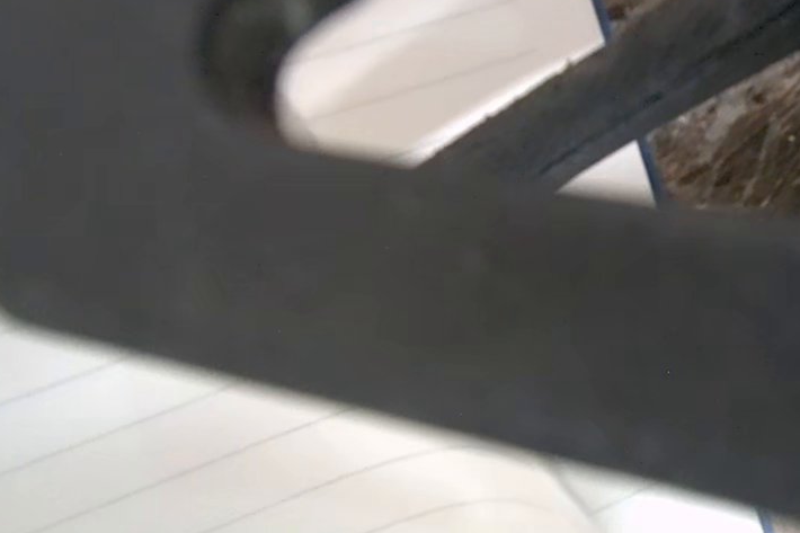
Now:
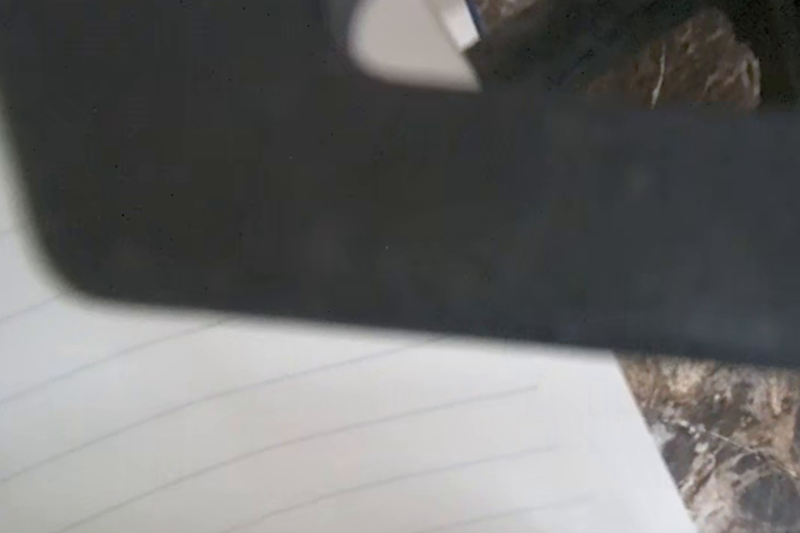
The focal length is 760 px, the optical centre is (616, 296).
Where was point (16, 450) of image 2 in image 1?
out of view
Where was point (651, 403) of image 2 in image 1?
out of view
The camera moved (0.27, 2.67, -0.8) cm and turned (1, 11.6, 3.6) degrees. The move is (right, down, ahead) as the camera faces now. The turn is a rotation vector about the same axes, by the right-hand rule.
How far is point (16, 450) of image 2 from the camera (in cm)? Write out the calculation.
Match in image 1: out of view, so can't triangulate
Depth ~ 11.1 cm
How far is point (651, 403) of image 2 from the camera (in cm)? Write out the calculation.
Match in image 1: out of view, so can't triangulate
Depth ~ 15.0 cm
